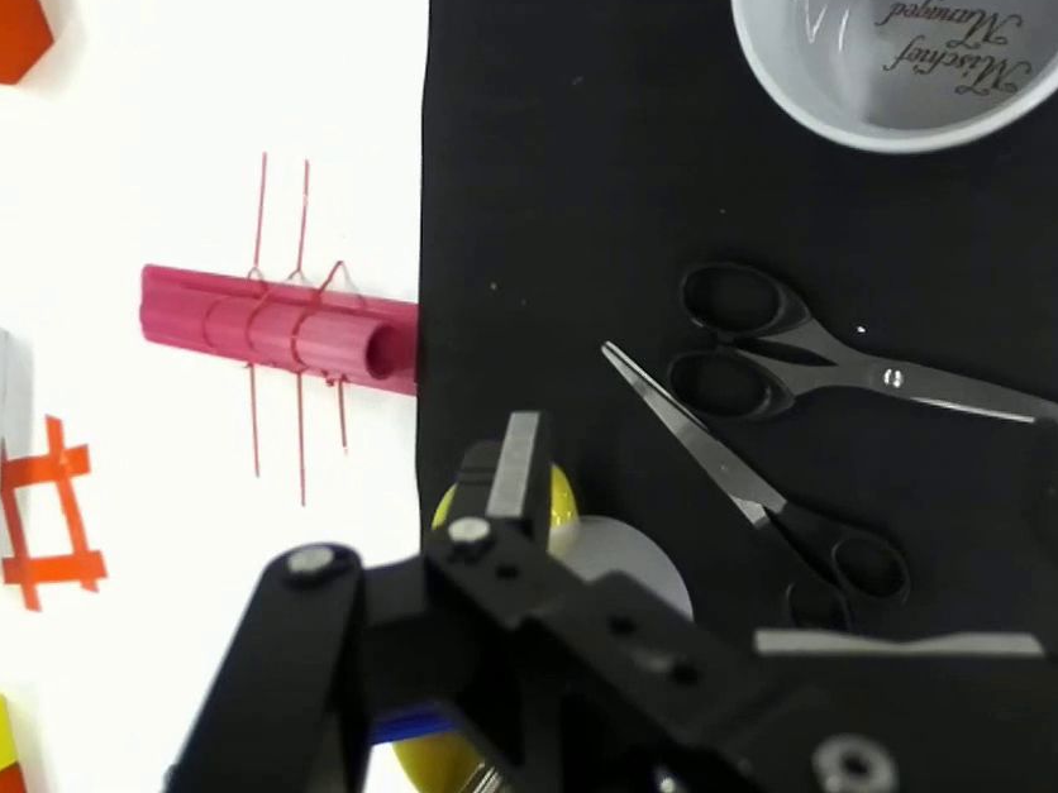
Query: If one sentence says the pink roll is not left of centre and another says the pink roll is not right of centre, which sentence is wrong, the second or the first?
Result: The first.
Query: The pink roll would end up on which side, left or right, if the picture were turned through 360°?
Result: Left.
